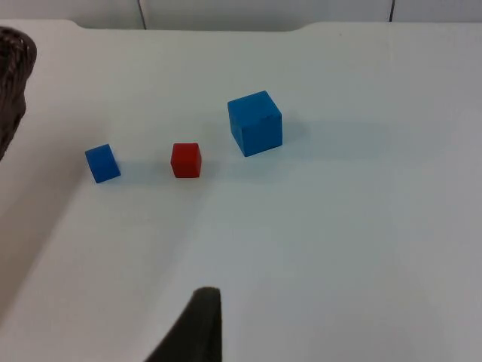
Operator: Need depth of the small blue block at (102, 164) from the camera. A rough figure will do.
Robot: The camera is 52 centimeters from the small blue block at (102, 164).
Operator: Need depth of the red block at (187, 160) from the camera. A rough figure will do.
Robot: The camera is 51 centimeters from the red block at (187, 160).
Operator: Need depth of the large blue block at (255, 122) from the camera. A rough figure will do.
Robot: The camera is 51 centimeters from the large blue block at (255, 122).
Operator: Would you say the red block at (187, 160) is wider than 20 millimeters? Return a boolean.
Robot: True
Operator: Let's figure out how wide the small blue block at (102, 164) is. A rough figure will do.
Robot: Maybe 3 centimeters.
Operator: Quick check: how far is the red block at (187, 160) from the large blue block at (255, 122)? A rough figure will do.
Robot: I'd say 9 centimeters.
